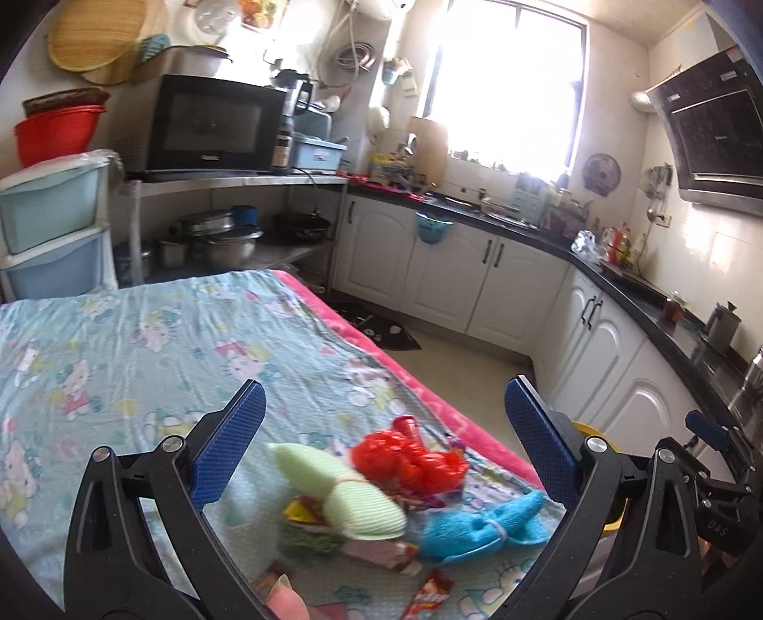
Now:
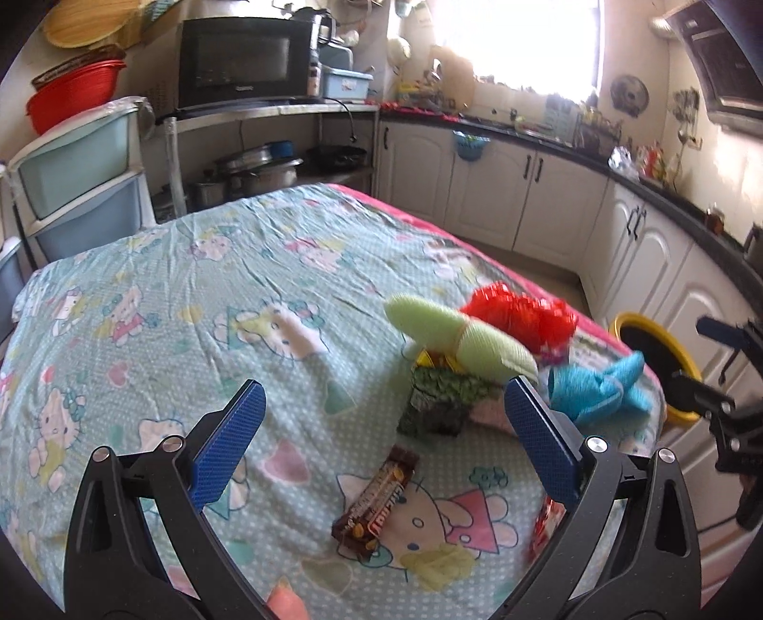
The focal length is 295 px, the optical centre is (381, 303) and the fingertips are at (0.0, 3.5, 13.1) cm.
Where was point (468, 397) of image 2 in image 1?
[322, 547]
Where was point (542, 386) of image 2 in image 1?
[410, 535]
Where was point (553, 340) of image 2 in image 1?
[437, 489]
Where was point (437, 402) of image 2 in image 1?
[296, 545]
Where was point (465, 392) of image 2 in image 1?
[318, 544]
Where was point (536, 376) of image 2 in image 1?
[400, 532]
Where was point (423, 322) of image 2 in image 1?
[299, 474]
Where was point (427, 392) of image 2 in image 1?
[291, 536]
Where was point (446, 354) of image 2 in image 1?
[319, 502]
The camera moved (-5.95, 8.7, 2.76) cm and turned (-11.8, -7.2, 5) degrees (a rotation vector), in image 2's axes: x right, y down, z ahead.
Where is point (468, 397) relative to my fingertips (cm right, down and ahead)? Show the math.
Match in image 1: (322, 547)
Lens distortion: too large to triangulate
Estimated depth: about 16.5 cm
Right of the camera: about 5.2 cm
Down from the camera: about 5.6 cm
Offset = (right, down, depth) - fingertips = (5.2, 5.6, 16.5) - (0.0, 3.5, 13.1) = (5.2, 2.1, 3.4) cm
Between the fingers? no
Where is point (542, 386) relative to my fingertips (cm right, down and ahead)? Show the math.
Match in image 1: (410, 535)
Lens distortion: too large to triangulate
Estimated depth: about 23.6 cm
Right of the camera: about 15.0 cm
Down from the camera: about 7.6 cm
Offset = (right, down, depth) - fingertips = (15.0, 7.6, 23.6) - (0.0, 3.5, 13.1) = (15.0, 4.1, 10.5) cm
Between the fingers? no
